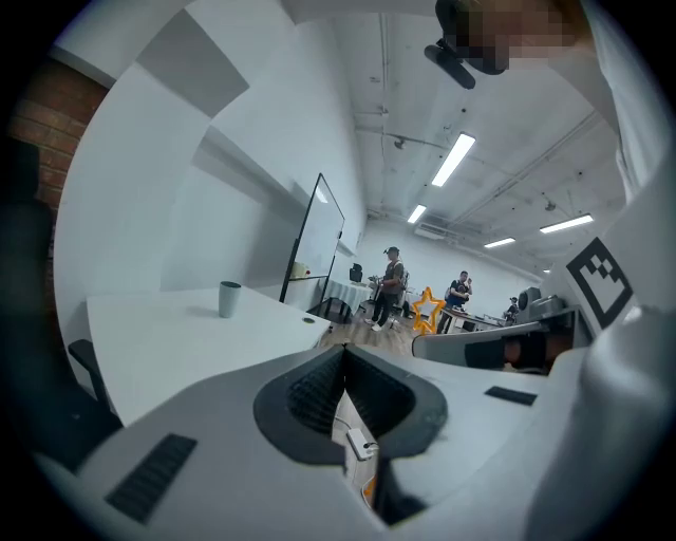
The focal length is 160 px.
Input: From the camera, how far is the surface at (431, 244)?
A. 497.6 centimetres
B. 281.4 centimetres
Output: A
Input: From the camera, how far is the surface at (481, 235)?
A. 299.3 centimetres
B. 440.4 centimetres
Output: B
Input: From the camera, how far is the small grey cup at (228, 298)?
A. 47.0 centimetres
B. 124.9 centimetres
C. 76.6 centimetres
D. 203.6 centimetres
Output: A
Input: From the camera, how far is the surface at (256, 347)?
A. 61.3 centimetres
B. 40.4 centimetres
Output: B
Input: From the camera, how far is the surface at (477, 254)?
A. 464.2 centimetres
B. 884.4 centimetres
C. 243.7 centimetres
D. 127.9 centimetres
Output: A
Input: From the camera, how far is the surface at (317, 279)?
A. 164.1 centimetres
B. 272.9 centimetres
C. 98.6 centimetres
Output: B
